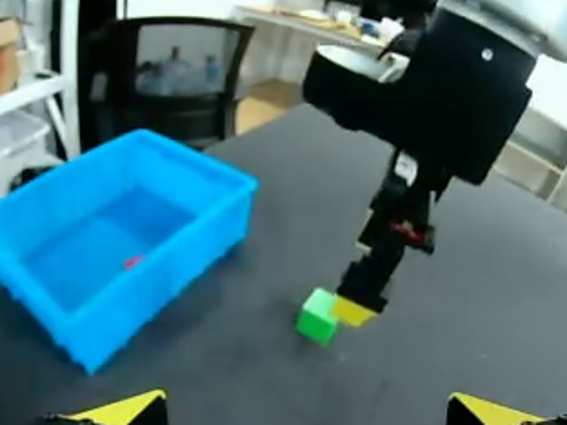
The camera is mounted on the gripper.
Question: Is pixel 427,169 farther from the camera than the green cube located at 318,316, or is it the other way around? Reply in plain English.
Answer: The green cube located at 318,316 is deeper.

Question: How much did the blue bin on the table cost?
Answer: The photo can't tell us what the blue bin cost.

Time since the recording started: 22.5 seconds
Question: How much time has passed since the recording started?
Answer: 22.5 seconds have passed since the recording started.

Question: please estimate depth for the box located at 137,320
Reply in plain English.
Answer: The box located at 137,320 sits about 28.2cm away.

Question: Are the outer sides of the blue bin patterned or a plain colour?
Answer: The outer sides of the bin are a plain colour with no pattern.

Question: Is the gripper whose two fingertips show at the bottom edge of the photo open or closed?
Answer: That gripper is open, with its two fingertips wide apart.

